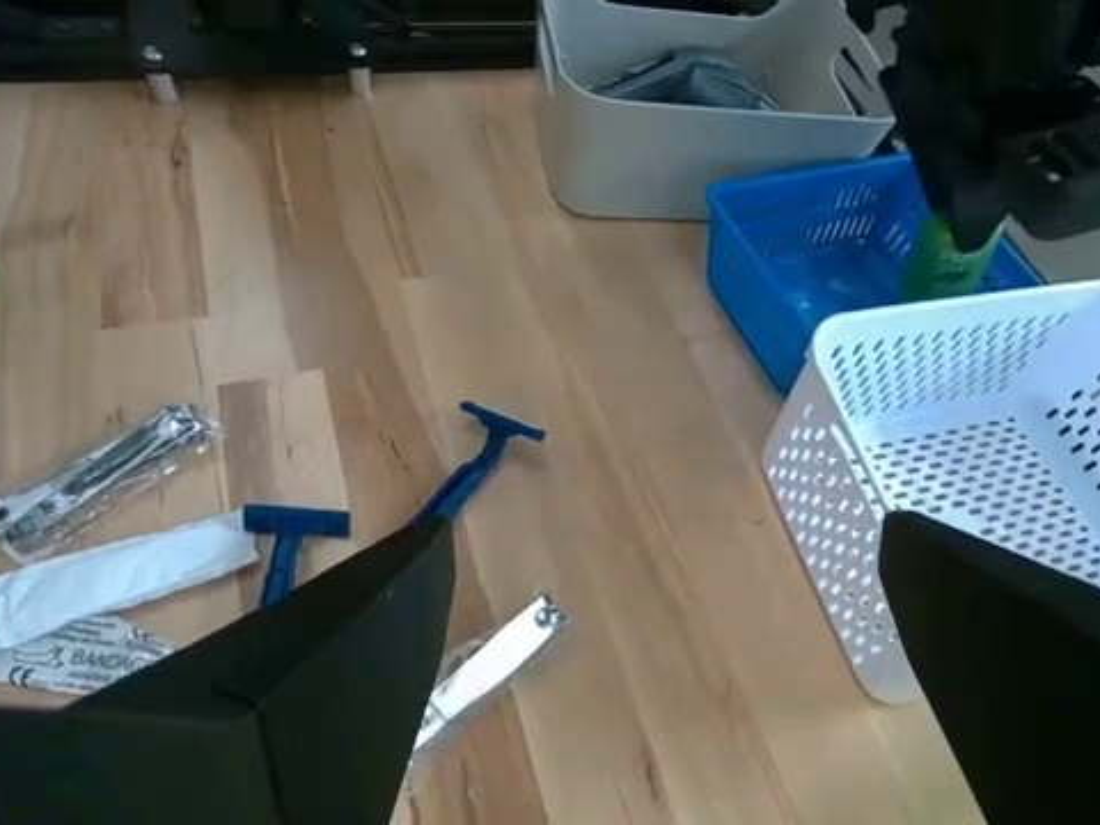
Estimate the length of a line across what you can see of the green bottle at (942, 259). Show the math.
Actual size ~ 3.4 cm
Edges: (913, 256), (988, 264)
Apparent size = sqrt((988 - 913)**2 + (264 - 256)**2) = 75 px
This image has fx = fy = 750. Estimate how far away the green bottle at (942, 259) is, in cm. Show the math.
Distance = focal length * actual size / apparent size = 750 * 3.4 / 75 = 34.0 cm
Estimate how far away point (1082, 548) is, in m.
0.36
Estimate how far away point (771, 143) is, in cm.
39.5
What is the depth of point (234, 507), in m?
0.29
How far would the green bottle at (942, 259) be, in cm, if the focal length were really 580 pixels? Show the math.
Distance = focal length * actual size / apparent size = 580 * 3.4 / 75 = 26.3 cm
